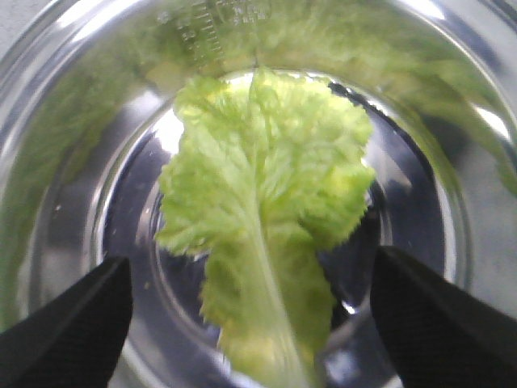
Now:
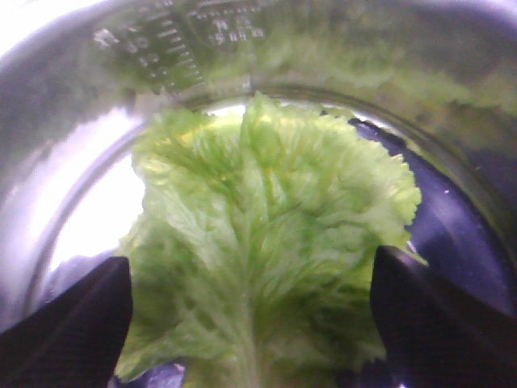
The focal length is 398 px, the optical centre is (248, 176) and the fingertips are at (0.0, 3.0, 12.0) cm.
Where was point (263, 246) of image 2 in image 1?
[265, 164]
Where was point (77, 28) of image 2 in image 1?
[147, 9]
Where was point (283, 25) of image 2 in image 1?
[279, 13]
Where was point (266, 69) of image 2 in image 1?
[267, 47]
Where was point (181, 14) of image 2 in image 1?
[213, 2]
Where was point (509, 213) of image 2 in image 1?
[438, 146]
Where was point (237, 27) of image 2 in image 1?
[248, 12]
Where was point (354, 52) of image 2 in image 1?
[334, 36]
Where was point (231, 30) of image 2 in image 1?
[244, 14]
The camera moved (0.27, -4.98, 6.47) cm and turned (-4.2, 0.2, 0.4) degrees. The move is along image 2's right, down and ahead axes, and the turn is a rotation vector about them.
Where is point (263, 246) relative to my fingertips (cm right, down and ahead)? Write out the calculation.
Same point in image 1: (265, 164)
Lens distortion: small
Without the rotation = (265, 164) rotated by (4.2, -0.2, -0.4) degrees = (264, 135)
Parallax in y = 135 - 246 = -111 px
Pixels from centre = 135 - 176 = -41 px
Depth = (focal length · move down - pixels from centre · move ahead) / parallax = (398 · (-4.98) - (-41) · 6.47) / (-111) = (-1982.04 - (-265.27)) / (-111) = -1716.77 / (-111) = 15.5 cm
Right of the camera = (x - centre x) · depth / focal length = (263 - 248) · 15.5 / 398 = 0.6 cm
Down from the camera = (y - centre y) · depth / focal length = (246 - 176) · 15.5 / 398 = 2.7 cm
Offset = (right, down, depth) - fingertips = (0.6, 2.7, 15.5) - (0.0, 3.0, 12.0) = (0.6, -0.3, 3.5) cm
Between the fingers? no
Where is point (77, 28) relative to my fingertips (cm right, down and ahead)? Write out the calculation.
Same point in image 1: (147, 9)
Lens distortion: small
Without the rotation = (147, 9) rotated by (4.2, -0.2, -0.4) degrees = (141, -26)
Parallax in x = 141 - 77 = 64 px
Pixels from centre = 141 - 248 = -107 px
Depth = (focal length · move right - pixels from centre · move ahead) / parallax = (398 · 0.27 - (-107) · 6.47) / 64 = (107.46 - (-692.29)) / 64 = 799.75 / 64 = 12.5 cm
Right of the camera = (x - centre x) · depth / focal length = (77 - 248) · 12.5 / 398 = -5.4 cm
Down from the camera = (y - centre y) · depth / focal length = (28 - 176) · 12.5 / 398 = -4.6 cm
Offset = (right, down, depth) - fingertips = (-5.4, -4.6, 12.5) - (0.0, 3.0, 12.0) = (-5.4, -7.6, 0.5) cm
Between the fingers? no
